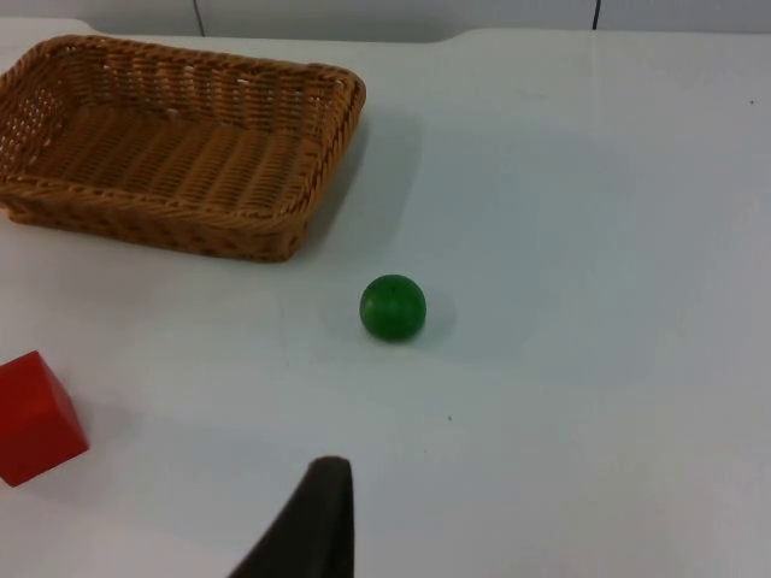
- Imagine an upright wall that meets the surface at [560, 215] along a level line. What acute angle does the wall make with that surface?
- 90°
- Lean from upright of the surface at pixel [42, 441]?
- 6°
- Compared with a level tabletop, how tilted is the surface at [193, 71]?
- 70°
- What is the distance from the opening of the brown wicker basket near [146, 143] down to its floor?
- 51mm
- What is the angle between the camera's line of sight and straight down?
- 42°
